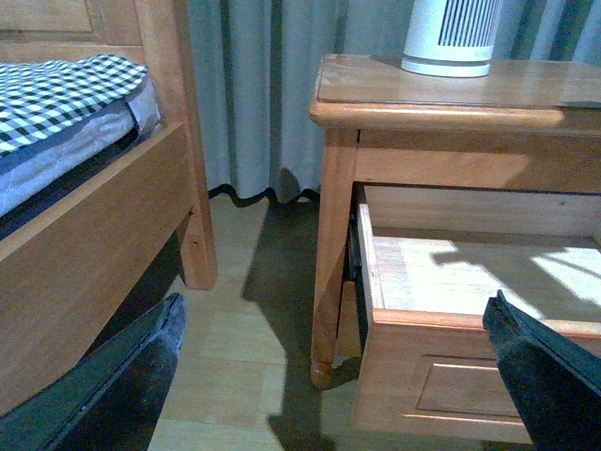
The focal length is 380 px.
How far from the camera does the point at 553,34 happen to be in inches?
33.06

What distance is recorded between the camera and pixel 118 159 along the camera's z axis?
0.485 meters

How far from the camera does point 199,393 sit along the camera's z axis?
2.047 ft

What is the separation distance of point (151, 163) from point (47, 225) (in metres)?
0.218

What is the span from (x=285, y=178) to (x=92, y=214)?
73.3 cm

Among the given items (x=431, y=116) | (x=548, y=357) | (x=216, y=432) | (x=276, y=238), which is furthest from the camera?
(x=276, y=238)

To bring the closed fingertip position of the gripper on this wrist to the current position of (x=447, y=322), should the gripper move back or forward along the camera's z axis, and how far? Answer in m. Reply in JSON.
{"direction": "forward", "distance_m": 0.149}

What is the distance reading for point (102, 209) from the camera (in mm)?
420

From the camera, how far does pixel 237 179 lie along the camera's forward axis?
112.1 cm

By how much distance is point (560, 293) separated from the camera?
1.359 ft

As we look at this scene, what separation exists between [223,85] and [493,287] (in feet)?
2.782

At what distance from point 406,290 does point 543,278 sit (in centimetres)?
16.9

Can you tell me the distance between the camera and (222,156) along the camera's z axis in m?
1.110

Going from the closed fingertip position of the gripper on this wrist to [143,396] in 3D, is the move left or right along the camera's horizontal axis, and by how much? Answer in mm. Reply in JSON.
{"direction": "left", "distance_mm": 43}

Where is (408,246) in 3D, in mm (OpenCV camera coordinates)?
(139, 20, 484)

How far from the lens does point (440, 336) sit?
25.5 centimetres

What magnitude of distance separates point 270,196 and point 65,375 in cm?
116.8

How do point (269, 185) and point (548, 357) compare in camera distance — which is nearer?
point (548, 357)

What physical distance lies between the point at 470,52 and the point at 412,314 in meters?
0.410

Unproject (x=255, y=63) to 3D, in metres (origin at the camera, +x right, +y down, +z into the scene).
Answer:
(-0.111, -0.420, 0.937)

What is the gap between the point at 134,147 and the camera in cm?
52.8

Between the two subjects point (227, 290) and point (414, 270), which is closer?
point (414, 270)

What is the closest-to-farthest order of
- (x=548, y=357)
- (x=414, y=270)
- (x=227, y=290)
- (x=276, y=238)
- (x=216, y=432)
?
(x=548, y=357) < (x=414, y=270) < (x=216, y=432) < (x=227, y=290) < (x=276, y=238)

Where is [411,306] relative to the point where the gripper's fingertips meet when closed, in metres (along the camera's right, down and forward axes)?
(0.108, 0.058, 0.291)

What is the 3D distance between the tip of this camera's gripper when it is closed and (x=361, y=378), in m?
0.206

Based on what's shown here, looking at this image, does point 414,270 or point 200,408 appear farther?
point 200,408

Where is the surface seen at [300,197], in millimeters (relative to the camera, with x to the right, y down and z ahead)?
(0, -105, 1189)
